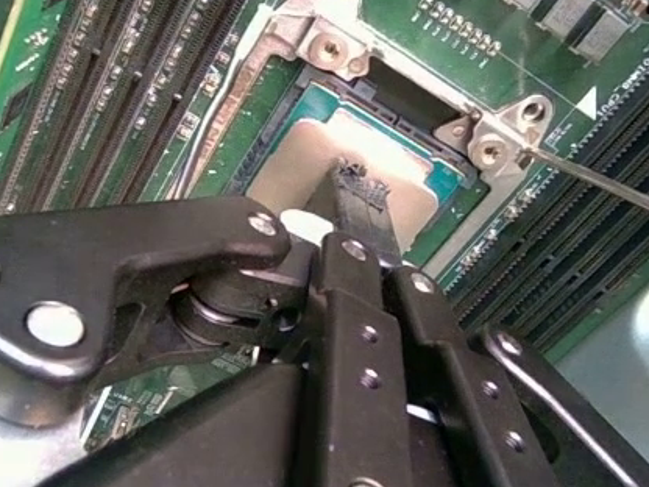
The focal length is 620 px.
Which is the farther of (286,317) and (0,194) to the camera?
(0,194)

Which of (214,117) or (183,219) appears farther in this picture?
(214,117)

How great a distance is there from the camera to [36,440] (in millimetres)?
67

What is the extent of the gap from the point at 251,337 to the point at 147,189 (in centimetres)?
6.4

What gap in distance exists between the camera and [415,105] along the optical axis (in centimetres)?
14.8

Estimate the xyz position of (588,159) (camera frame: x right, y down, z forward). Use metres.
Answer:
(0.066, -0.021, 0.156)

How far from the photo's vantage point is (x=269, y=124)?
5.85 inches

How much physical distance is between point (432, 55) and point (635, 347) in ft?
0.332

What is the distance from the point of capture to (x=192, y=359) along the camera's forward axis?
109 millimetres

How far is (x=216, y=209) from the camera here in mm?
107

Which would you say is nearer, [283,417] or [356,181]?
[283,417]

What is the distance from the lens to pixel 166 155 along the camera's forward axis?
0.504ft

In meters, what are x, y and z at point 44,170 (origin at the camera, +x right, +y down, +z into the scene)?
(-0.070, -0.018, 0.152)

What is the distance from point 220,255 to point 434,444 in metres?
0.044

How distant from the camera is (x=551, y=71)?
146 millimetres

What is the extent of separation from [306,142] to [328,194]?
0.52 inches

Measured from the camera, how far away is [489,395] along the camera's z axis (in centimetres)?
9.4
